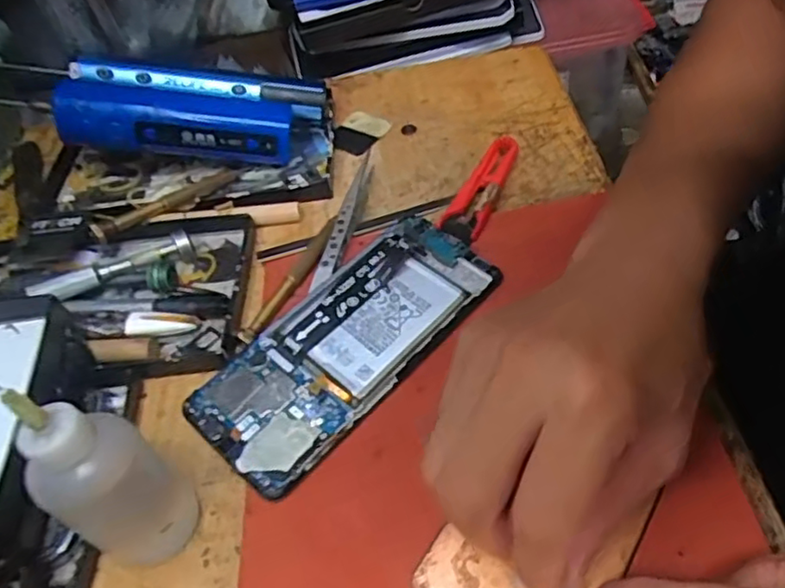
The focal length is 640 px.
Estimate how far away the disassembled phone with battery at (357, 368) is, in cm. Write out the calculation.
Opposite edges: (225, 460), (453, 236)
True size ≈ 15.8 cm
Size in the image = √((453 - 225)² + (460 - 236)²) = 320 px
Depth = focal length × true size / size in the image = 640 × 15.8 / 320 = 31.6 cm
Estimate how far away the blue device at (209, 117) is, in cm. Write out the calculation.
Opposite edges: (51, 98), (328, 130)
True size ≈ 18.1 cm
Size in the image = √((328 - 51)² + (130 - 98)²) = 279 px
Depth = focal length × true size / size in the image = 640 × 18.1 / 279 = 41.5 cm
